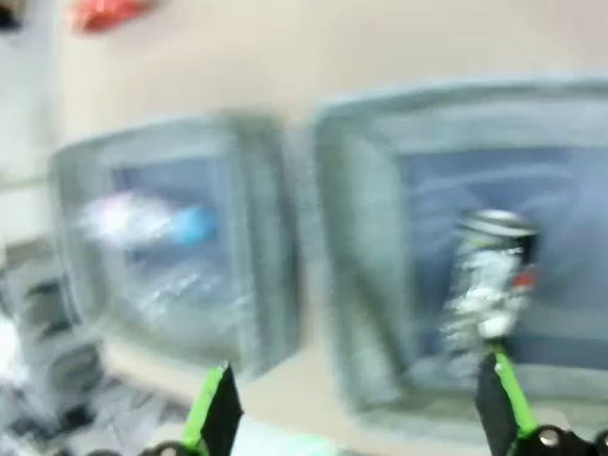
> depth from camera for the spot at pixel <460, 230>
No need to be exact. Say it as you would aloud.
Twenty-nine centimetres.
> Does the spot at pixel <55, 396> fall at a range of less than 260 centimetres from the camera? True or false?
True.
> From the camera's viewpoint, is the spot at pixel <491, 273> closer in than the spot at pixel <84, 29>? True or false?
True.
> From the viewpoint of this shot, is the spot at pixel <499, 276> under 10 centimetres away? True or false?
False.
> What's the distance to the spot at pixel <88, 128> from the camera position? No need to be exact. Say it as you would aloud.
Fifty-two centimetres.
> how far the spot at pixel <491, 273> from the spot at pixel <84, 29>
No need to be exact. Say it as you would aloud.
Forty-nine centimetres.
